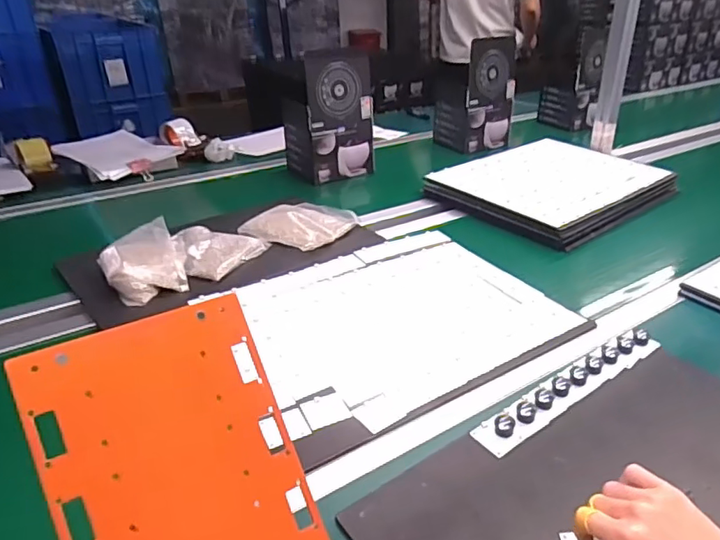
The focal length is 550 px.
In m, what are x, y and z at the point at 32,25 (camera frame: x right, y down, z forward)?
(-1.221, -0.917, 2.147)

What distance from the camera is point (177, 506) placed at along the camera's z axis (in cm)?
39.9

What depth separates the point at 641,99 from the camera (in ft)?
7.278

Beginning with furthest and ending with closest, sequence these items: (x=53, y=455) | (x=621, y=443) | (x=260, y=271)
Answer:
1. (x=260, y=271)
2. (x=621, y=443)
3. (x=53, y=455)

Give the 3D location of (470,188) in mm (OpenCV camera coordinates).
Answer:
(229, -168, 1111)

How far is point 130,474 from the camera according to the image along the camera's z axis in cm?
39.3

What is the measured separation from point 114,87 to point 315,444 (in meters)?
2.184

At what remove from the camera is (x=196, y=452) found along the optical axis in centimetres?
41.4

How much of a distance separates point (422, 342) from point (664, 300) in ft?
1.362

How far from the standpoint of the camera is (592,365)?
665mm

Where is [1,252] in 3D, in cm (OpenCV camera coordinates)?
(-74.4, -3.7, 119.8)

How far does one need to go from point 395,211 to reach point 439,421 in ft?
1.905

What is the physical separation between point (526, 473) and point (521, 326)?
0.880 ft

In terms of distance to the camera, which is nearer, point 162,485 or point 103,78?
point 162,485

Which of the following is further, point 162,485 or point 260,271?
point 260,271

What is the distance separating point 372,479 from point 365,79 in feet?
3.154

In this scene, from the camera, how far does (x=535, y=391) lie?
2.062 ft

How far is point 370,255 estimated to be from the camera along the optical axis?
36.97 inches

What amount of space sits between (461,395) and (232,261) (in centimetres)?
46.6

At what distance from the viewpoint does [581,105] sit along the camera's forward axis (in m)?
1.655

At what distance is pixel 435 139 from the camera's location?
1.589 m

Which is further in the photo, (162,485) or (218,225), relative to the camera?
(218,225)

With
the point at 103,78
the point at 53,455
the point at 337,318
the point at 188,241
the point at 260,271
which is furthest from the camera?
the point at 103,78
